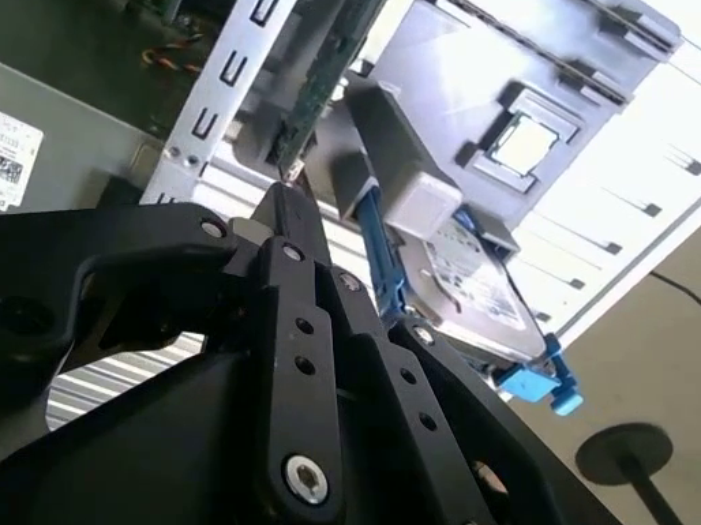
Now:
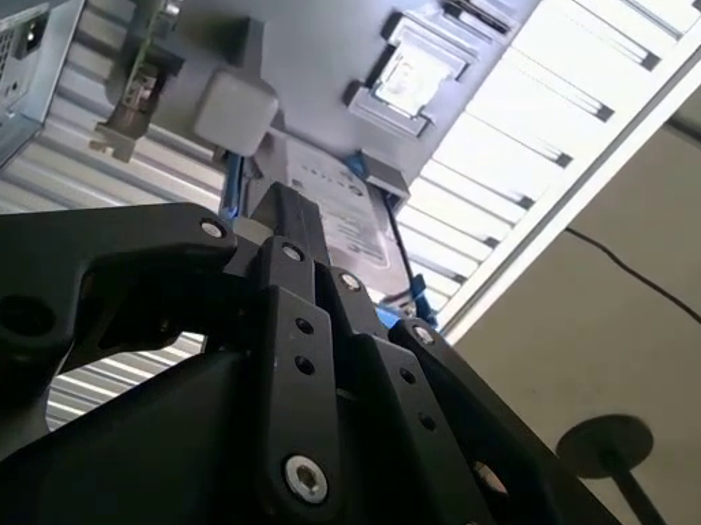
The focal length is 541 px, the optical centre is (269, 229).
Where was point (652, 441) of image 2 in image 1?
[672, 448]
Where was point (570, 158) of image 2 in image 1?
[659, 209]
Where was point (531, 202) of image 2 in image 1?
[618, 248]
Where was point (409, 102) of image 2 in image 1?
[521, 163]
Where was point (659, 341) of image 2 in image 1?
[680, 351]
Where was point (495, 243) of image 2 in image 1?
[581, 285]
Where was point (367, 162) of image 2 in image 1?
[479, 219]
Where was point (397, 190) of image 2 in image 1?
[507, 244]
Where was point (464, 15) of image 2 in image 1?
[585, 89]
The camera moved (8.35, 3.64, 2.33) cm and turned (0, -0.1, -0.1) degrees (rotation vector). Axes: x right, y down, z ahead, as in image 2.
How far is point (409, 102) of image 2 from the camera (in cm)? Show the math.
Match in image 1: (521, 163)
Lens distortion: small
Corrected for the turn = (521, 163) rotated by (0, 0.1, 0.1) degrees = (522, 163)
Shift in x = 522 - 409 = 113 px
Pixels from centre = 522 - 269 = 253 px
Depth = (focal length · move right - pixels from centre · move ahead) / shift = (541 · 8.35 - 253 · 2.33) / 113 = (4517.35 - 589.49) / 113 = 3927.86 / 113 = 34.8 cm
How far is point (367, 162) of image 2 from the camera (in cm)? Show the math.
Match in image 1: (479, 219)
Lens distortion: small
Corrected for the turn = (479, 219) rotated by (0, 0.1, 0.1) degrees = (480, 219)
Shift in x = 480 - 367 = 113 px
Pixels from centre = 480 - 269 = 211 px
Depth = (focal length · move right - pixels from centre · move ahead) / shift = (541 · 8.35 - 211 · 2.33) / 113 = (4517.35 - 491.63) / 113 = 4025.72 / 113 = 35.6 cm
